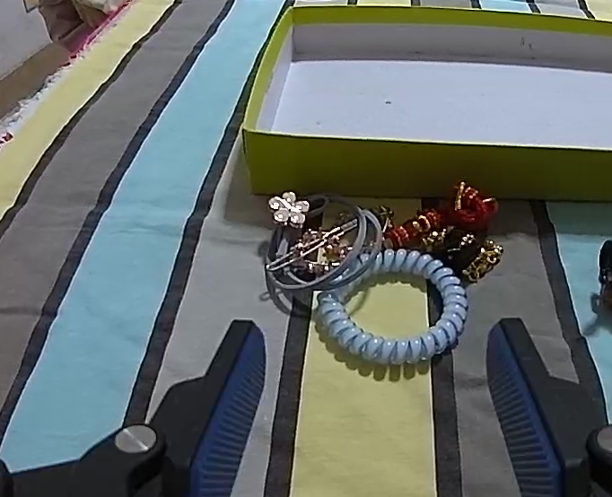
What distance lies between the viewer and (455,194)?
218 millimetres

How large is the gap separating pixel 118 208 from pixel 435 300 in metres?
0.151

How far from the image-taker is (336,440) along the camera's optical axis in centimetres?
17.0

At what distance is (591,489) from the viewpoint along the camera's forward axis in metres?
0.070

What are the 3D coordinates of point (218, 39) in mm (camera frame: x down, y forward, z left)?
(-150, 379, 67)

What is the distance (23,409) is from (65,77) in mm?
254

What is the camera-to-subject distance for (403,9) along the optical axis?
12.85 inches

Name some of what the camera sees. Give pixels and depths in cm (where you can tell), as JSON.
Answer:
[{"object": "flower clip", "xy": [310, 239], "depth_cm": 22.6}, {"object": "light blue coil hair tie", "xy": [393, 308]}, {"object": "empty yellow-green tray", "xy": [507, 169], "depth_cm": 22.7}, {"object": "striped cloth", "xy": [94, 254], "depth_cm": 23.3}]

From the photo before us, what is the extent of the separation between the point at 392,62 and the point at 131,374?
0.247m

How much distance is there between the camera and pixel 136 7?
17.06 inches

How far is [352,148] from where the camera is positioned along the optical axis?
0.228 m

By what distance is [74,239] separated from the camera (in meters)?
0.240

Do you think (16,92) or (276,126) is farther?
(16,92)

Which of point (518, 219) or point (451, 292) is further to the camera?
point (518, 219)

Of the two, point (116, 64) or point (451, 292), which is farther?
point (116, 64)

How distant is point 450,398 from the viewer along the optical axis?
177 mm

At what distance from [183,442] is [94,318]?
143 mm

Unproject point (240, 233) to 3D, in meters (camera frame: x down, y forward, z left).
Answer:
(-0.006, 0.239, 0.029)
